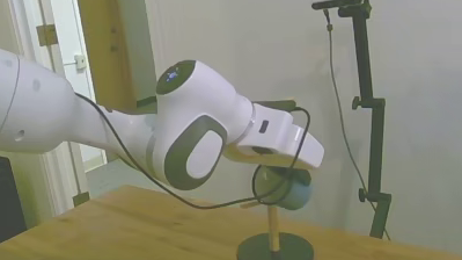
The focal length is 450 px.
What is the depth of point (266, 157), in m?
0.737
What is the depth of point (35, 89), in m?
0.472
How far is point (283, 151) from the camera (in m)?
0.662
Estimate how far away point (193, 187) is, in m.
0.629
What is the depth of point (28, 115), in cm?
46.9
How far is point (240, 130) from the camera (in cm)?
66.8
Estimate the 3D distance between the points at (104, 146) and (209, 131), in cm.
16.1
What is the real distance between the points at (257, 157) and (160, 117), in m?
0.212
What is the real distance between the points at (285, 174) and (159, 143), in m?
0.288
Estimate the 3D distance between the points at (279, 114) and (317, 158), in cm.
9.2
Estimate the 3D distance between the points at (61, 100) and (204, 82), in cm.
20.5
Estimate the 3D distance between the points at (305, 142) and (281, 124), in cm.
4.7
